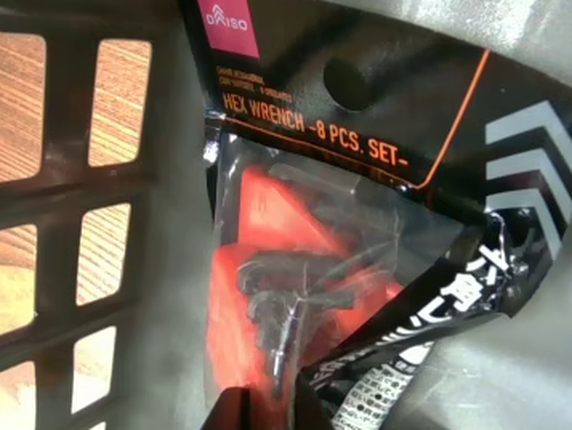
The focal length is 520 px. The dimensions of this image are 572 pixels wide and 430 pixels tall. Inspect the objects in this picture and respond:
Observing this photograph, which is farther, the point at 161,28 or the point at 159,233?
the point at 159,233

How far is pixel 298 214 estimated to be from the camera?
11.0cm

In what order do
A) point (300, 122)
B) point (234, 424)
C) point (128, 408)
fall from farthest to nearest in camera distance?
1. point (128, 408)
2. point (300, 122)
3. point (234, 424)

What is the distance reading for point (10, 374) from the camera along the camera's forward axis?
11.2cm

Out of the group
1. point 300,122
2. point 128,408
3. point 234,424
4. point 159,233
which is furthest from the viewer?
point 128,408

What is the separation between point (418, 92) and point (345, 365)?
2.18 inches

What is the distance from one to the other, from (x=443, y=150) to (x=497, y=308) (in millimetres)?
30

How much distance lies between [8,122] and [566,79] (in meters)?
0.10

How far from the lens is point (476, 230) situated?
3.52 inches

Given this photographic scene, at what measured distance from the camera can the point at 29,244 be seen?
10.4cm

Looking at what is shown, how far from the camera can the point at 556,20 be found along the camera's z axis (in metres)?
0.09

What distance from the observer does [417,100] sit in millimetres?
87

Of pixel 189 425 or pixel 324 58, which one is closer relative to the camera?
pixel 324 58

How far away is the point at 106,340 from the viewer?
0.14m

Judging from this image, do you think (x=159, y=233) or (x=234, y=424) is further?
(x=159, y=233)

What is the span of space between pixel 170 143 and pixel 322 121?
44 millimetres

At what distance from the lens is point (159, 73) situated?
0.11m

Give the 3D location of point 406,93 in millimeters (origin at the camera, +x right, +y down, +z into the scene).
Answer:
(20, -20, 88)

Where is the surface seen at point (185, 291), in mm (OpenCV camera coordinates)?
(-28, 21, 144)

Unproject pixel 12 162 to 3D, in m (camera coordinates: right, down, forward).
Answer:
(-0.049, -0.009, 0.092)

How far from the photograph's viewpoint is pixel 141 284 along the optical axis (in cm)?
13.7

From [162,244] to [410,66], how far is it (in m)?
0.08
